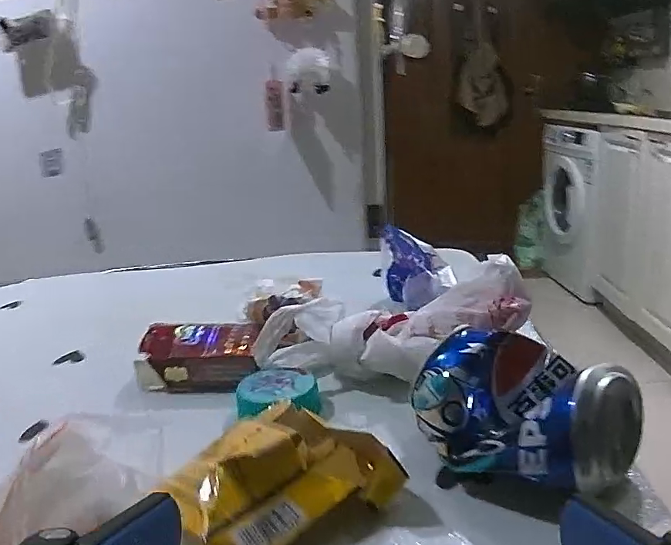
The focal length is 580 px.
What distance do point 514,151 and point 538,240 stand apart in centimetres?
54.6

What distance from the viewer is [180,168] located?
1160 mm

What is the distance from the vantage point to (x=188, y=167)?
1.160 metres

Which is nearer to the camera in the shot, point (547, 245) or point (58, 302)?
point (58, 302)

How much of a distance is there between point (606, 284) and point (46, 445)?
2.548 meters

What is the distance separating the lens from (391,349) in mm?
334

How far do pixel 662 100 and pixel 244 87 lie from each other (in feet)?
7.569

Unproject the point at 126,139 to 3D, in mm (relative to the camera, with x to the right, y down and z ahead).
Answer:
(-440, -291, 1145)

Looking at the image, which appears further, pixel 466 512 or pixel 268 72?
pixel 268 72

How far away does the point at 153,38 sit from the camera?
1.086 metres

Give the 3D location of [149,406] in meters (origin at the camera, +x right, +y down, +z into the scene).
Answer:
(-0.120, 0.083, 0.348)

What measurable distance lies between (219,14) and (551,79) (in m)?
2.588

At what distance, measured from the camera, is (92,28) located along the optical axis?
3.529 ft

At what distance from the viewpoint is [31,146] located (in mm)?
1144

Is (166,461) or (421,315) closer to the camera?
(166,461)

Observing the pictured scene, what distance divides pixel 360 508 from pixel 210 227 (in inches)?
39.80

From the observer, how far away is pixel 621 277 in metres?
2.228

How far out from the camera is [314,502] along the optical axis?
0.727 ft

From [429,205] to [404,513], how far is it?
312.0cm

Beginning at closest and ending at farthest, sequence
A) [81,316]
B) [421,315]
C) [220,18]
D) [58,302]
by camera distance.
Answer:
[421,315]
[81,316]
[58,302]
[220,18]

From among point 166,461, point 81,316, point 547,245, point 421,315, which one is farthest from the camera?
point 547,245

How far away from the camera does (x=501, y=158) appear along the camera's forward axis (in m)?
3.205

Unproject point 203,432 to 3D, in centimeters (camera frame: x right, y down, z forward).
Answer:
(-7.7, 9.0, 31.5)
